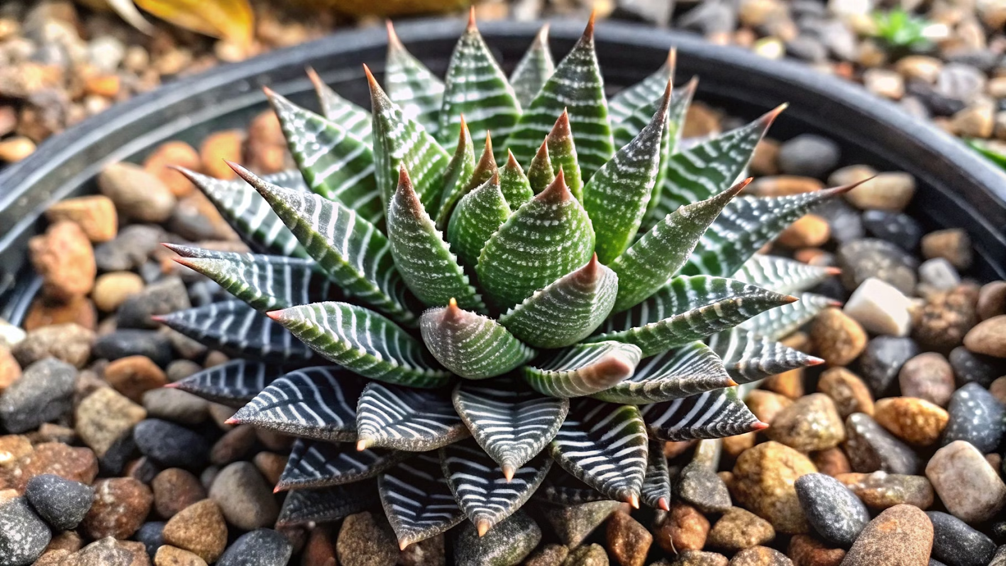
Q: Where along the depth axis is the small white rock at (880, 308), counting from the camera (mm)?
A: 222
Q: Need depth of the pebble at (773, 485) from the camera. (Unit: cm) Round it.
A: 19
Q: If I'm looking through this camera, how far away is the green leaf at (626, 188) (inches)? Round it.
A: 7
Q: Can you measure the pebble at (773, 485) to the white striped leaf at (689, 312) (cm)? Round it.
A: 5
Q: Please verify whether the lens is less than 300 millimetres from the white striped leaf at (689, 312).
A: Yes
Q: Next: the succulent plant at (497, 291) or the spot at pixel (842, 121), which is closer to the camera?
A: succulent plant at (497, 291)
